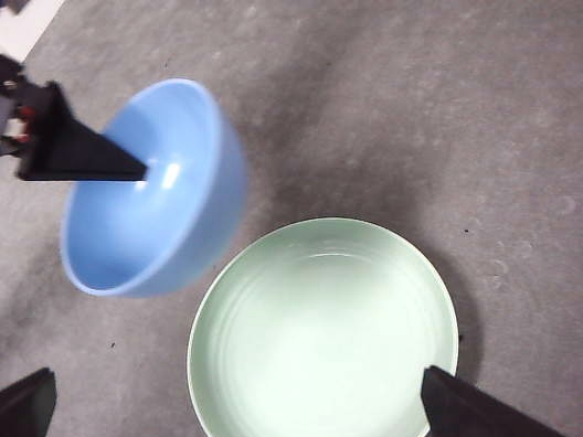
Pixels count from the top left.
Suppose the picture is shown in a mirror. Does the bowl at [154, 188] then appear on the left?

no

Would pulling the bowl at [154, 188] to the right bring it closer to the centre of the photo?

yes

